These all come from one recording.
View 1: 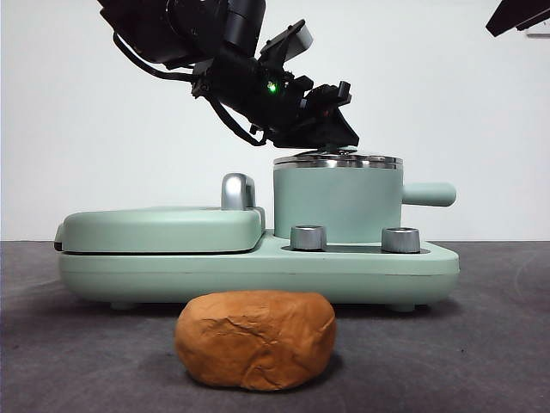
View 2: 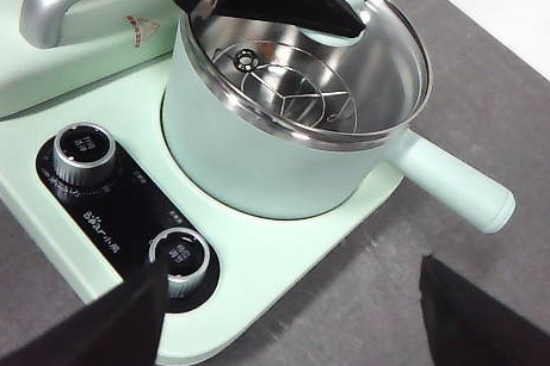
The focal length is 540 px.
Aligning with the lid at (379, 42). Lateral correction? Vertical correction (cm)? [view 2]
5.7 right; 0.8 up
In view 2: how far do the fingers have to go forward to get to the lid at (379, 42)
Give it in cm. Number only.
25.3
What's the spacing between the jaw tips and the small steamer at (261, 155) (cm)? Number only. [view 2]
17.6
